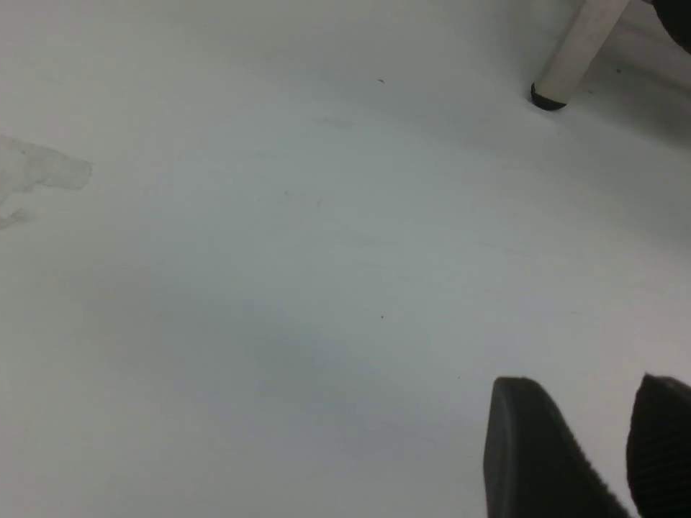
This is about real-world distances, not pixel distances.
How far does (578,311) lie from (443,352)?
0.248 feet

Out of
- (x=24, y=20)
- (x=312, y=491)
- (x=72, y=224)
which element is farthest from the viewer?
(x=24, y=20)

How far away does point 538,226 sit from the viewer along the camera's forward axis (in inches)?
12.53

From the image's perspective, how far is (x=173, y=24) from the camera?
33.9 cm

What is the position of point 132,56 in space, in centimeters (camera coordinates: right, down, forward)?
(-10.2, -9.7, 31.3)

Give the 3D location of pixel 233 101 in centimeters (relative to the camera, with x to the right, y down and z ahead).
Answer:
(-5.4, -7.5, 31.2)

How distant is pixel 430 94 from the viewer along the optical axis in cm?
36.6

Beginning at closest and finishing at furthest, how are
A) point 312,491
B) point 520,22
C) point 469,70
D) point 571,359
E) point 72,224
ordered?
1. point 312,491
2. point 72,224
3. point 571,359
4. point 469,70
5. point 520,22

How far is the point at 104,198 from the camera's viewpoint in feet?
0.825

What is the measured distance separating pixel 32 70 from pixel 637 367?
0.291 m

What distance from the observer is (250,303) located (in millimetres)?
239

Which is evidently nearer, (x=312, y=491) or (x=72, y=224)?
(x=312, y=491)

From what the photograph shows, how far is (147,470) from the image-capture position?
19.1 cm

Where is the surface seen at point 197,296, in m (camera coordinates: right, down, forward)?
(-0.054, 0.013, 0.235)

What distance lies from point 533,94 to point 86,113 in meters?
0.250

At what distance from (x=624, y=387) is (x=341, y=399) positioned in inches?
4.83

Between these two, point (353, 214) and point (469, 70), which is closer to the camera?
point (353, 214)

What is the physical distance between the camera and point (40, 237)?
0.232 meters

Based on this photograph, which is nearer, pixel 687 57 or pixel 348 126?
pixel 348 126

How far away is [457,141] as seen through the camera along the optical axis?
13.58 inches

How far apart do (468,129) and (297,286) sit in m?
0.157

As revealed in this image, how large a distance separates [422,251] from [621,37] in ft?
1.054

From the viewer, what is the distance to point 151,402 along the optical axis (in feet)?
0.671
